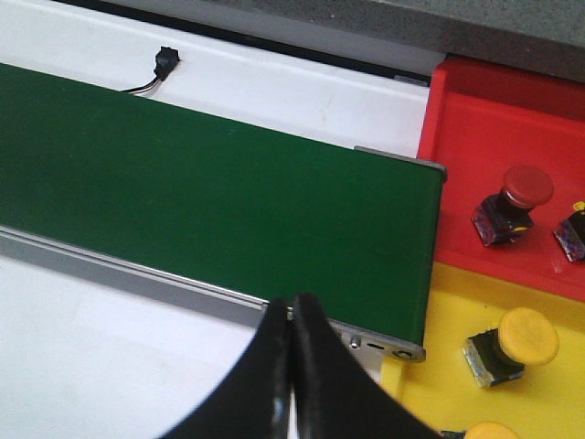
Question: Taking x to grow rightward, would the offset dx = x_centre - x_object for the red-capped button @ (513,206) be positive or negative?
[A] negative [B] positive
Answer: A

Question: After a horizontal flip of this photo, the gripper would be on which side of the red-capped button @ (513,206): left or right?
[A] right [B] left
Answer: A

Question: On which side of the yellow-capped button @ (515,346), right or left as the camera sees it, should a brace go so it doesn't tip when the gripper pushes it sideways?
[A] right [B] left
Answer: A

